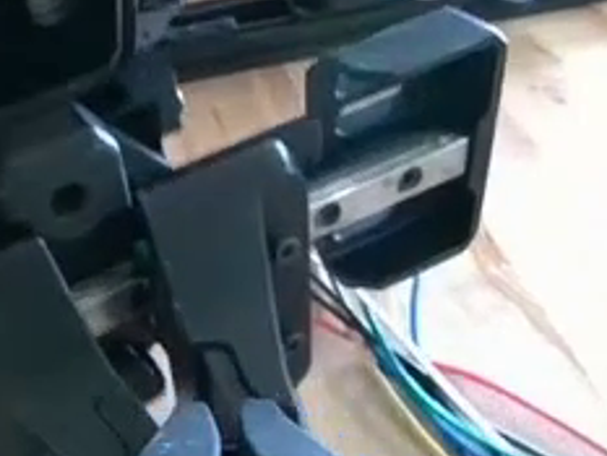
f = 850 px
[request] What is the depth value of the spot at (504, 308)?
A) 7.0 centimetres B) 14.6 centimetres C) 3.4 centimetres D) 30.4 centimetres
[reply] D
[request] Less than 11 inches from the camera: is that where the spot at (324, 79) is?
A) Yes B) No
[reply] A
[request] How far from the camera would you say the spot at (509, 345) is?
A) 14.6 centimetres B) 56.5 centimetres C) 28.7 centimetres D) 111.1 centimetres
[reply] C
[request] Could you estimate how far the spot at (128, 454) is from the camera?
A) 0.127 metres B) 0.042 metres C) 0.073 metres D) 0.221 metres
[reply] A
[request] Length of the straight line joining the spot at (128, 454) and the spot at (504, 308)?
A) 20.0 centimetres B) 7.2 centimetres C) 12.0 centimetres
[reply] A
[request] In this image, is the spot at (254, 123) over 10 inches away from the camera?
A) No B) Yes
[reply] B
